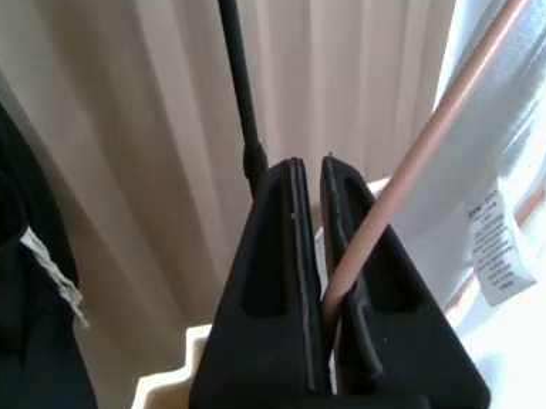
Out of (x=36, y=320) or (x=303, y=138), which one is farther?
(x=303, y=138)

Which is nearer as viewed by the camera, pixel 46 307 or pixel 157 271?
pixel 46 307

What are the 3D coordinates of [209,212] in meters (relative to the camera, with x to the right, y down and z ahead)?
(-0.145, 0.019, 1.061)

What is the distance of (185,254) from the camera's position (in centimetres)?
110.8

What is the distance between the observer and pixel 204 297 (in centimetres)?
127.7

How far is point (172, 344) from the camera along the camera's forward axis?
4.226 feet

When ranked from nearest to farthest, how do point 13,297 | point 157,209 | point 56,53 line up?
1. point 13,297
2. point 56,53
3. point 157,209

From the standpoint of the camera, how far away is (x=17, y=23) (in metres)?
0.581

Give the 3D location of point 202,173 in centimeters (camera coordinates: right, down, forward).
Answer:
(-14.8, -6.4, 97.3)

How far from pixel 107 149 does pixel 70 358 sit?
0.398 meters

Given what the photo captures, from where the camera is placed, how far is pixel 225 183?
3.383ft

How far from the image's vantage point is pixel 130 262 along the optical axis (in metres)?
0.971

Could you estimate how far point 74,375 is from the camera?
0.510 m

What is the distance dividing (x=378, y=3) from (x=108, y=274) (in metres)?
0.805

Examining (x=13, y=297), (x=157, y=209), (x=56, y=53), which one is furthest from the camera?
(x=157, y=209)

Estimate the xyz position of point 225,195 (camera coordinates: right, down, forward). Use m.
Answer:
(-0.109, -0.020, 1.057)

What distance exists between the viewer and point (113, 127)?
77.7 cm

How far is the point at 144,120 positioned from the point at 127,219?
0.224 m

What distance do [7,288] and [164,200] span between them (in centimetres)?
55.3

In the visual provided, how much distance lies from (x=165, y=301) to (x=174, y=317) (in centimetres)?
8.8

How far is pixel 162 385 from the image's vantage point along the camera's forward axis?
1.300 meters

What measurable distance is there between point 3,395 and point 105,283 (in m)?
0.541

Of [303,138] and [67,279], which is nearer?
[67,279]
